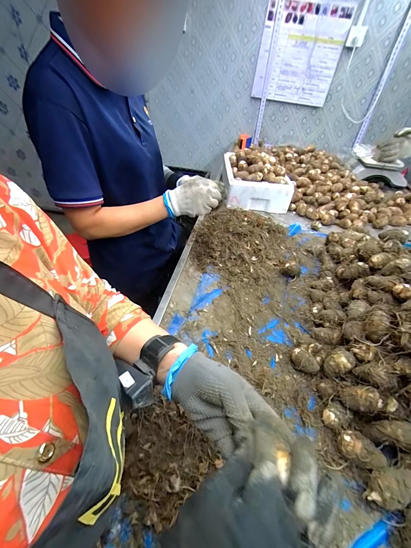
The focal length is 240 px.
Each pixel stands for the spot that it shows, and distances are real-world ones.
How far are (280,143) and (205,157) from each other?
71.2cm

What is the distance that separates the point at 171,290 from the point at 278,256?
1.318 ft

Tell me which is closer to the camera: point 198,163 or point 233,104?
point 233,104

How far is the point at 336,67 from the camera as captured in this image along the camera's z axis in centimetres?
203.2

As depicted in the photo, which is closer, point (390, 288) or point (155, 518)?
point (155, 518)

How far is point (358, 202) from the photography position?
3.848 feet

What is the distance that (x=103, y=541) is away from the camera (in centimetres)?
31.3

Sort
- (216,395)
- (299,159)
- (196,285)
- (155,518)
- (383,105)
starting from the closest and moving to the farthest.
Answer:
(216,395) < (155,518) < (196,285) < (299,159) < (383,105)

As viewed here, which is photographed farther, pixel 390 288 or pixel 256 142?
pixel 256 142

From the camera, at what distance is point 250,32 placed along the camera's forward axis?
201.7 centimetres

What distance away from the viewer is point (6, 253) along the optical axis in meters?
0.191

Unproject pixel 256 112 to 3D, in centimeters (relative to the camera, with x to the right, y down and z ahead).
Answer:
(44.7, -141.2, 212.9)

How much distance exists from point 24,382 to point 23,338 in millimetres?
32

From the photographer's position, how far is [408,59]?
1906 mm

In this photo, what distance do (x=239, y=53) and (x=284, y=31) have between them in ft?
1.512

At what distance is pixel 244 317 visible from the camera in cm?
60.3

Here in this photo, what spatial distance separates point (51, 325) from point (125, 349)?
0.138 m

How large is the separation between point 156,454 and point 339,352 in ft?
1.199

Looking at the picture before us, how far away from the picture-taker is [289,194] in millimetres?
1067

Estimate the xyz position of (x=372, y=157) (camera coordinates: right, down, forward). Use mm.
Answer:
(1091, -761, 1590)

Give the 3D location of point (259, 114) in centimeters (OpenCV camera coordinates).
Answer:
(47.3, -139.0, 213.1)

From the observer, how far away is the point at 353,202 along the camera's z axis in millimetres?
1143

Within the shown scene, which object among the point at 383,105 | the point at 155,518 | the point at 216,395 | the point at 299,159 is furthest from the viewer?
the point at 383,105
